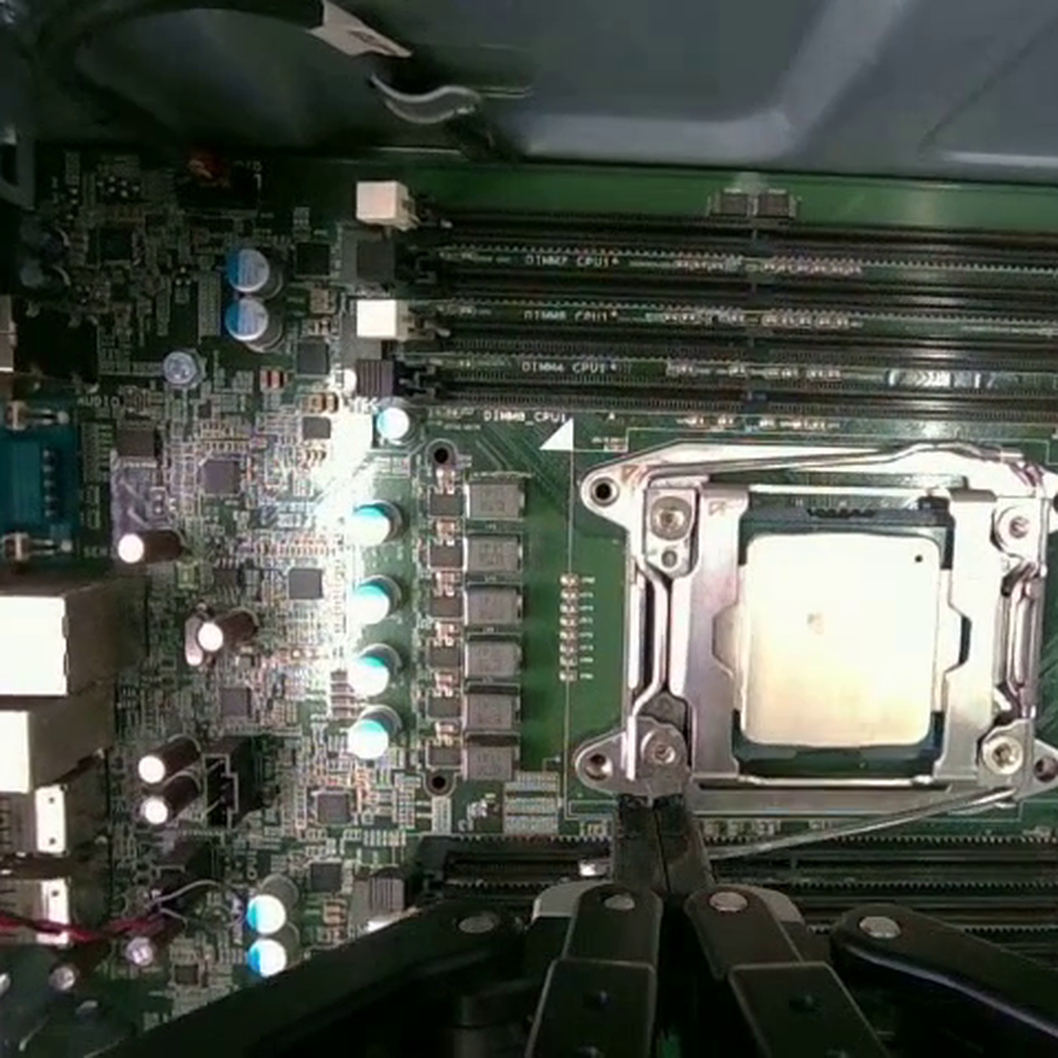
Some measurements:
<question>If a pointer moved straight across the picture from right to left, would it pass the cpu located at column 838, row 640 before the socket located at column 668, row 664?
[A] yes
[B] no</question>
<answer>[A] yes</answer>
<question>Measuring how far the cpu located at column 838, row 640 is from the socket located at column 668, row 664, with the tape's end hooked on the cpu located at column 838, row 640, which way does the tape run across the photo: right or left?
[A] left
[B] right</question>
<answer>[A] left</answer>
